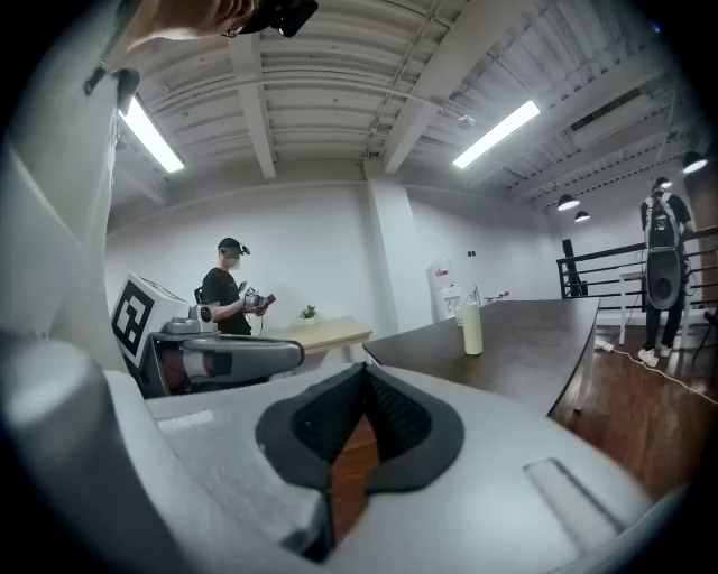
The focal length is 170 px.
The camera sees the small plant at pixel [309, 313] at a depth of 1.77 metres.
Between the point at [364, 336] and the point at [395, 156], the nearer to the camera turns out to be the point at [364, 336].
In this image, the depth of the point at [283, 205] is roughly 1.96 metres.
From the viewpoint of this photo, the point at [323, 140] is 1.75 metres away.
Of the point at [480, 241] and the point at [351, 214], the one farther from the camera is the point at [480, 241].
